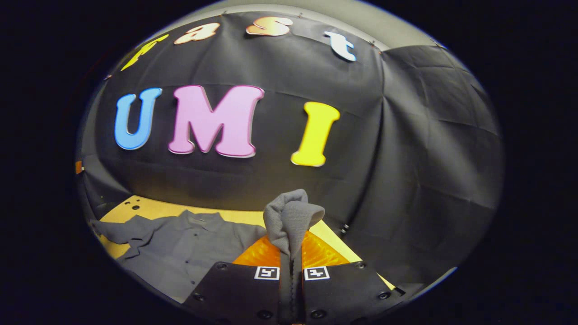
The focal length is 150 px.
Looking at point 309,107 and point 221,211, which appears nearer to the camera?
point 309,107

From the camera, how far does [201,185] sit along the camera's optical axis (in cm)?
53.1

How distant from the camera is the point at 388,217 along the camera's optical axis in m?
0.574

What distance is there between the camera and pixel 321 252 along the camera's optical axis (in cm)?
9.5

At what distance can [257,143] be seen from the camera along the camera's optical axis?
0.522m

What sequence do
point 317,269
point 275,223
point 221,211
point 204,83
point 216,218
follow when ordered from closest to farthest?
point 317,269
point 275,223
point 204,83
point 216,218
point 221,211

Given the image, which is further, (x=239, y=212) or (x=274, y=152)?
(x=239, y=212)

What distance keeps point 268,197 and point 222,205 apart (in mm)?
220

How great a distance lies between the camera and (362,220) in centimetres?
69.6

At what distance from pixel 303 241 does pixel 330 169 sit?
57.9 centimetres

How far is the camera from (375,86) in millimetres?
549

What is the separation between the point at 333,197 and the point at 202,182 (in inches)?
25.09

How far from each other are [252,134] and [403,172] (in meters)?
0.700

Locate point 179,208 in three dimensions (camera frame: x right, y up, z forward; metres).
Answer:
(-0.534, -0.232, 0.523)

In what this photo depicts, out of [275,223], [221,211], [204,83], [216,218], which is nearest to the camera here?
[275,223]

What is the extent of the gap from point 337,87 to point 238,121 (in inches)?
17.31

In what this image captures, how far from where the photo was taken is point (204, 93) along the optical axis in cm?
38.4

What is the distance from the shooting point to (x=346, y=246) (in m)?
0.418

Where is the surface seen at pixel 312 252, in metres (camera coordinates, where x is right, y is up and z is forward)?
(0.018, -0.078, 0.097)

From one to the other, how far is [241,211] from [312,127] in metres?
0.533

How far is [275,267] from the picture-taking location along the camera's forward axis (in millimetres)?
71

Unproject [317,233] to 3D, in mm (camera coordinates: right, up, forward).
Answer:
(110, -301, 511)

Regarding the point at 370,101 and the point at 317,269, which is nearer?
the point at 317,269
